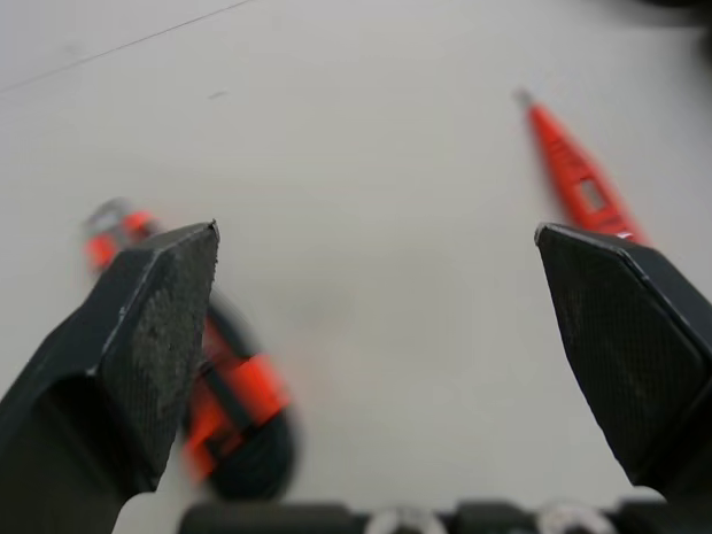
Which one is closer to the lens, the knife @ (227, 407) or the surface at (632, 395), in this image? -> The surface at (632, 395)
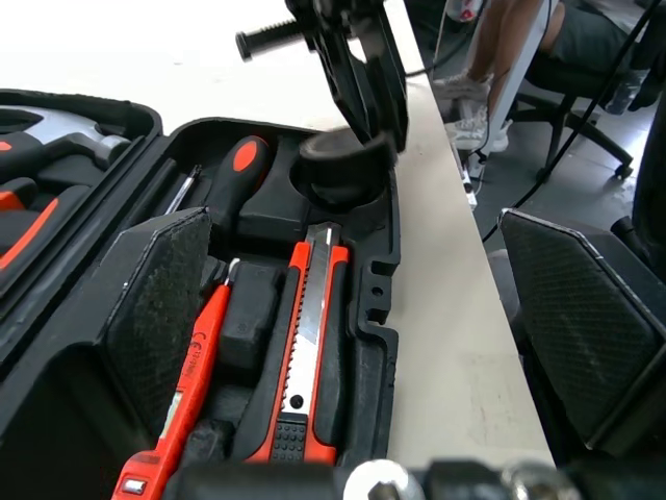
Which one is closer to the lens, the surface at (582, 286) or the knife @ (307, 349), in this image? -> The surface at (582, 286)
